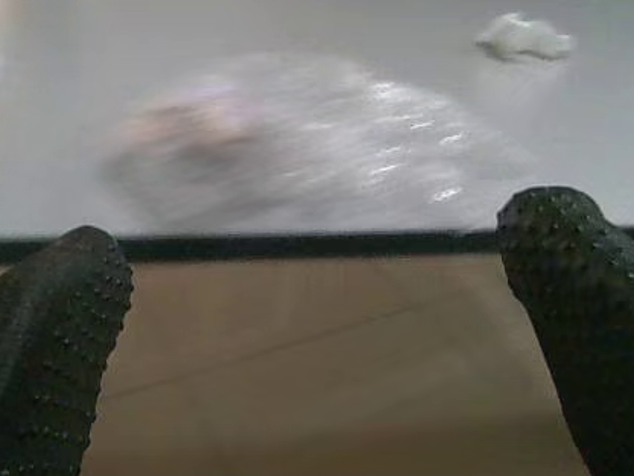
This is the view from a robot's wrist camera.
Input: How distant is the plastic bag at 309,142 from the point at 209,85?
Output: 5.7 centimetres
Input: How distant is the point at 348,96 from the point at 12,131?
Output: 17.4 centimetres
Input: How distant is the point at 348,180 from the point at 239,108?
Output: 6.2 centimetres
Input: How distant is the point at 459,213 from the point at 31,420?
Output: 24.9 centimetres
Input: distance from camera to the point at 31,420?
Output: 6.6 centimetres
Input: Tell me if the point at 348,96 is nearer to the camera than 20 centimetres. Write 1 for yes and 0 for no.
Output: 0
